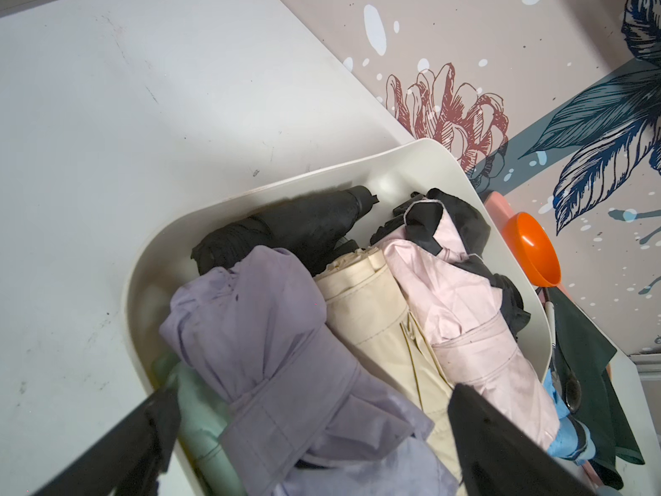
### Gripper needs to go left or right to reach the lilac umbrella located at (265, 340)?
Left

